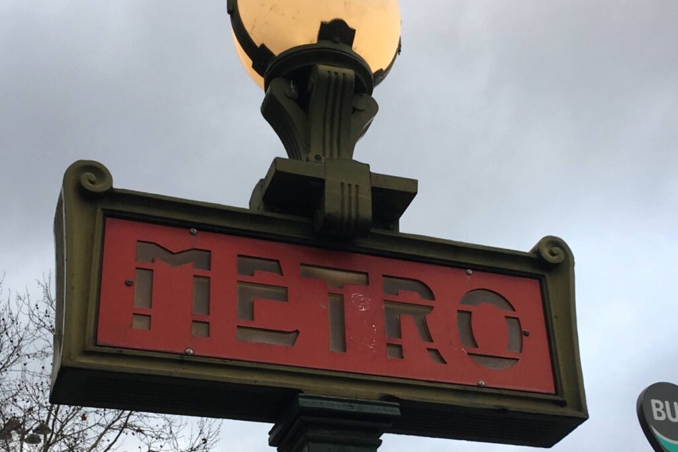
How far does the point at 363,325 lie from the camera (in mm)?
3139

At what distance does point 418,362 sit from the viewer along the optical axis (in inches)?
123

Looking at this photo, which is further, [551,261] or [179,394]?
[551,261]

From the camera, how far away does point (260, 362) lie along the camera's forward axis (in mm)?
2938

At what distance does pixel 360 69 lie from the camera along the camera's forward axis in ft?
11.8

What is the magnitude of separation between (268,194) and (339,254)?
31 centimetres

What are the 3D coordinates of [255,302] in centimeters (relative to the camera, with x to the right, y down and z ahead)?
(-26, 24, 306)

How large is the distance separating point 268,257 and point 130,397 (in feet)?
2.05

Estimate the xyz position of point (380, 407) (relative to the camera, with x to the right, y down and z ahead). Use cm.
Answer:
(12, 55, 295)

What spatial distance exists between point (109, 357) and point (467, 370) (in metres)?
1.15

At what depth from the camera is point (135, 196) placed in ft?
10.2

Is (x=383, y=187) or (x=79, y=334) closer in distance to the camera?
(x=79, y=334)

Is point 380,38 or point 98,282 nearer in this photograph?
point 98,282

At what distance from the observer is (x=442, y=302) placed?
3301 millimetres

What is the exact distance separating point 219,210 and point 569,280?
1.28 meters

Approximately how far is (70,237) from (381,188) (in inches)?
40.5

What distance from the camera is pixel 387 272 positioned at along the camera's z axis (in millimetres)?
3303

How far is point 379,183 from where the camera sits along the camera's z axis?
10.8ft

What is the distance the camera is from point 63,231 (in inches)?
118

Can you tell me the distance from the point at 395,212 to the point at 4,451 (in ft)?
34.1

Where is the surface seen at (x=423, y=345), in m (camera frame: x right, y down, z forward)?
(0.27, 0.39, 3.18)
